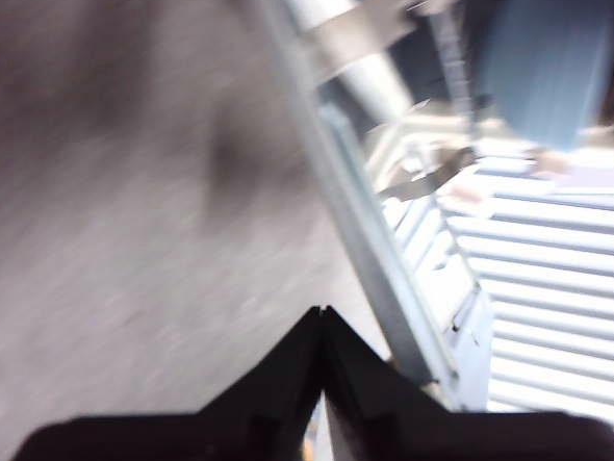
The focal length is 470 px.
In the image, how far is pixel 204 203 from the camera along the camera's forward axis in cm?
22.3

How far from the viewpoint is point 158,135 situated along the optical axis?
7.42 inches

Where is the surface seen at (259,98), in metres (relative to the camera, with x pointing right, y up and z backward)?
(-0.025, 0.071, -0.253)

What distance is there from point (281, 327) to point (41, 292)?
193mm

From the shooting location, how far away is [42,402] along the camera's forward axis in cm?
15.9

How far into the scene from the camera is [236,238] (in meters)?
0.255

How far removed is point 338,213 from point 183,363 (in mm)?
130

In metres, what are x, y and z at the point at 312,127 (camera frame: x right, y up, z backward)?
(0.002, 0.031, -0.140)

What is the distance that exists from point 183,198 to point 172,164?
0.054 ft

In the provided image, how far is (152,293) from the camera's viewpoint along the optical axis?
0.200 meters

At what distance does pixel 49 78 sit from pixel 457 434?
14.6 cm

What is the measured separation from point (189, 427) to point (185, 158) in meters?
0.163

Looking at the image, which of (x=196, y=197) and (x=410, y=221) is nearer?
(x=196, y=197)

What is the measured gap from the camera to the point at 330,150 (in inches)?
5.45

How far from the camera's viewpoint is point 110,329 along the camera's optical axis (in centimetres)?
18.2

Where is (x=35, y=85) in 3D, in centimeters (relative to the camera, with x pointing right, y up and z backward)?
(-7.8, 4.2, -13.9)

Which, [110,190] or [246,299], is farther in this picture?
[246,299]

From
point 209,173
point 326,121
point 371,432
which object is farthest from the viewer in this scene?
point 209,173

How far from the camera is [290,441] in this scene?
0.083 metres

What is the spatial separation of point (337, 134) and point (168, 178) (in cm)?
8.9

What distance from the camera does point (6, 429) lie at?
14.8 cm

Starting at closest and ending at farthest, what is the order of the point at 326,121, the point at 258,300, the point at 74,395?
the point at 326,121, the point at 74,395, the point at 258,300

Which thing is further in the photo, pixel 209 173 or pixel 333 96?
pixel 209 173
